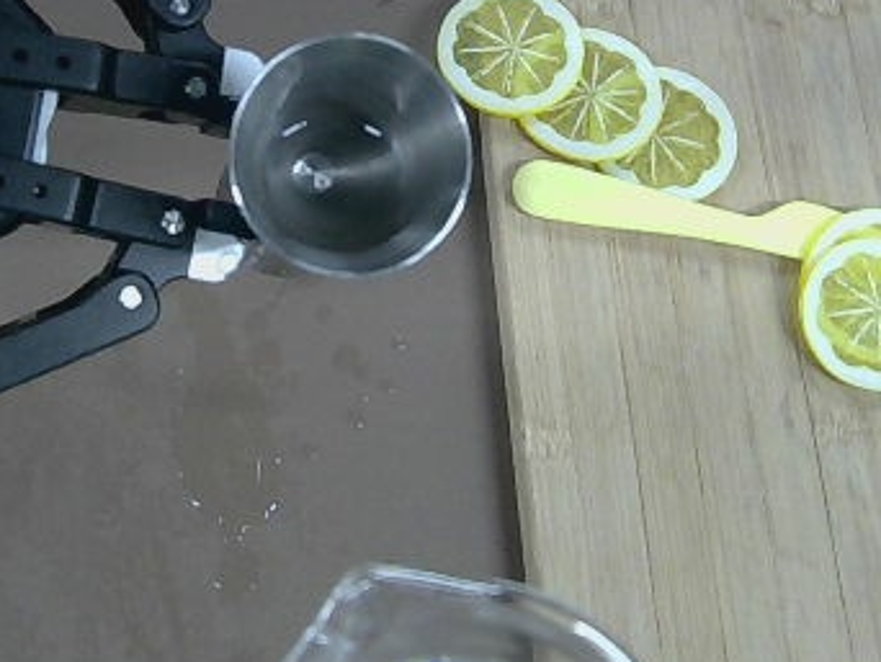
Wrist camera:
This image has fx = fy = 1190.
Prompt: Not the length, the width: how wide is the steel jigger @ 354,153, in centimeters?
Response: 4.9

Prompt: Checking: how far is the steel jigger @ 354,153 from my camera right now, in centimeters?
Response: 26.2

